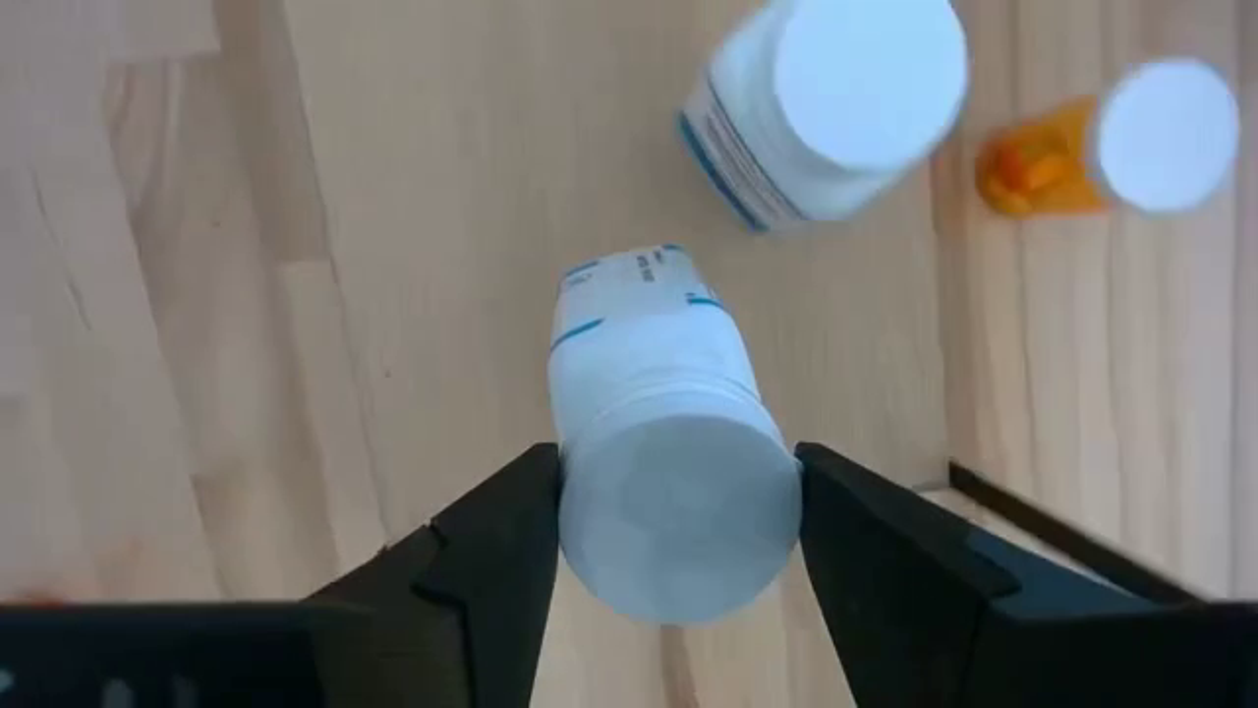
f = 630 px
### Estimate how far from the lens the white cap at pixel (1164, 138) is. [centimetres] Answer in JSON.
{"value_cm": 19.2}

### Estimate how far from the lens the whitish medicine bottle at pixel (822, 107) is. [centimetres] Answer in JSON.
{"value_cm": 12.1}

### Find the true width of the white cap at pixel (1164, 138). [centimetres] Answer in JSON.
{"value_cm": 4.7}

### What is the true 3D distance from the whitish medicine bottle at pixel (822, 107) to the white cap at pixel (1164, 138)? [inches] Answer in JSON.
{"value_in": 5.8}

